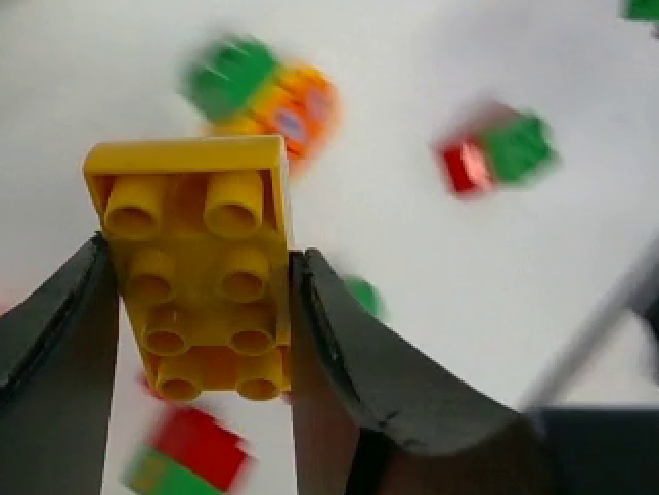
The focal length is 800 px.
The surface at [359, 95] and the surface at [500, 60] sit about 11.6cm from each other.
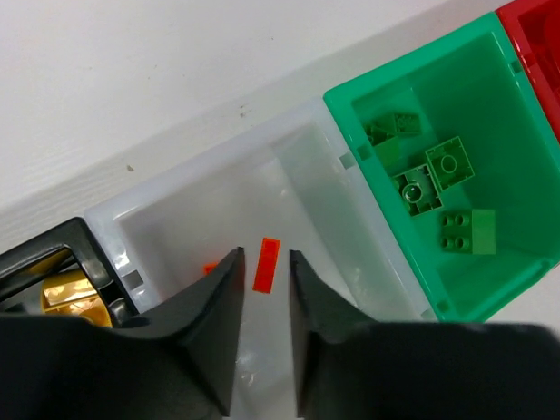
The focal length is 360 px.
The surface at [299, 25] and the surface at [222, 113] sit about 8.8cm from each other.
